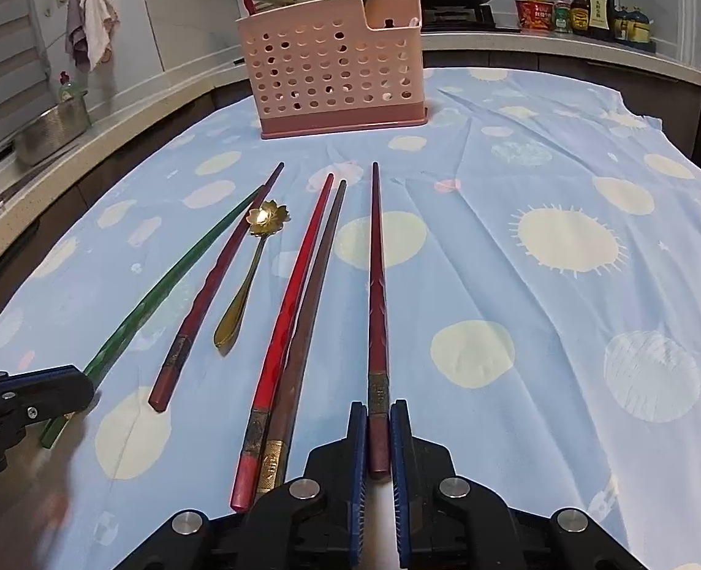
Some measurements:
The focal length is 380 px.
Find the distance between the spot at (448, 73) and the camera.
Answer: about 0.515 m
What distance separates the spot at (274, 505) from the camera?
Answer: about 0.066 m
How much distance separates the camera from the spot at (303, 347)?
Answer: about 0.157 m
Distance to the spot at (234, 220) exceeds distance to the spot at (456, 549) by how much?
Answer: about 0.203 m
